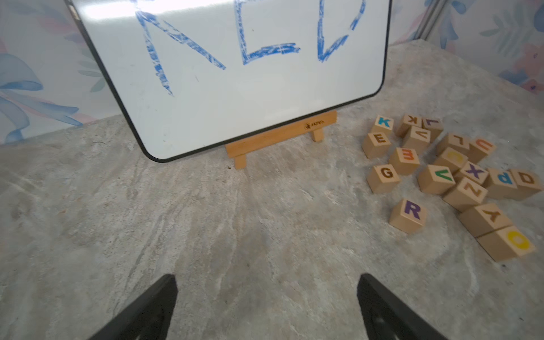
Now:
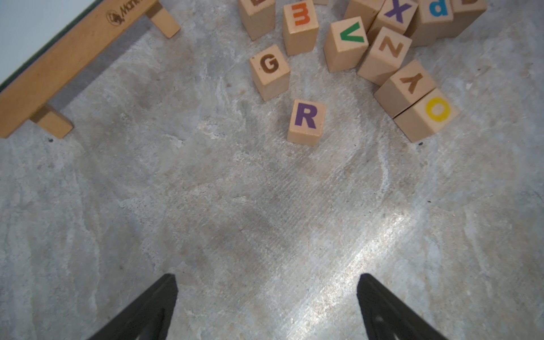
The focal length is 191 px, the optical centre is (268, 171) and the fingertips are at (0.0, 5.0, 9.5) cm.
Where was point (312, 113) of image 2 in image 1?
[416, 209]
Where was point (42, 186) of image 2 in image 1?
[214, 191]
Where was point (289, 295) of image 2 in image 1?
out of view
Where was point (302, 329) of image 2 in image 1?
out of view
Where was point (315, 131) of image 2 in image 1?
[420, 222]
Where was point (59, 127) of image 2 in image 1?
[241, 163]
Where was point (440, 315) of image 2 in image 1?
out of view
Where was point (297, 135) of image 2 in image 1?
[404, 219]
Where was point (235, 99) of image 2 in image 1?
[352, 185]
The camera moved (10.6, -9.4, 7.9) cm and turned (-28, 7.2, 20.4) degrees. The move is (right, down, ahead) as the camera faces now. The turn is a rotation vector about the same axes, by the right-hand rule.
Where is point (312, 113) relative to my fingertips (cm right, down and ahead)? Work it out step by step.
Match in image 1: (416, 209)
Lens distortion: small
Corrected for the turn = (416, 209) rotated by (28, -7.2, -20.4) degrees = (379, 65)
Shift in x = 379 - 312 = 67 px
Pixels from centre = 379 - 268 = 111 px
Depth = (focal length * move right - pixels from centre * move ahead) / shift = (191 * 10.6 - 111 * 7.9) / 67 = (2024.6 - 876.9) / 67 = 1147.7 / 67 = 17.1 cm
Right of the camera ~ 3.9 cm
Down from the camera ~ -4.9 cm
From the fingertips = (right, down, depth) - fingertips = (3.9, -4.9, 17.1) - (0.0, 5.0, 9.5) = (3.9, -9.9, 7.6) cm
Between the fingers? no
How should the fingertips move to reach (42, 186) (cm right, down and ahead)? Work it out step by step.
Match in image 1: (214, 191)
Lens distortion: small
Corrected for the turn = (214, 191) rotated by (28, -7.2, -20.4) degrees = (178, 119)
Shift in x = 178 - 42 = 136 px
Pixels from centre = 178 - 268 = -90 px
Depth = (focal length * move right - pixels from centre * move ahead) / shift = (191 * 10.6 - (-90) * 7.9) / 136 = (2024.6 - (-711)) / 136 = 2735.6 / 136 = 20.1 cm
Right of the camera ~ -23.9 cm
Down from the camera ~ 1.4 cm
From the fingertips = (right, down, depth) - fingertips = (-23.9, 1.4, 20.1) - (0.0, 5.0, 9.5) = (-23.9, -3.6, 10.6) cm
Between the fingers? no
